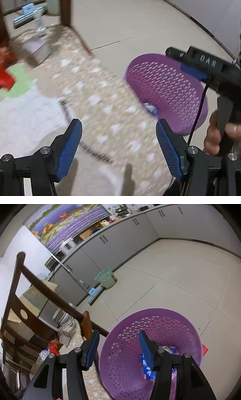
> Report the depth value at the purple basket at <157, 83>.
0.418m
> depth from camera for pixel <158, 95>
0.453m
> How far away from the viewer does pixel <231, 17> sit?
1.099m
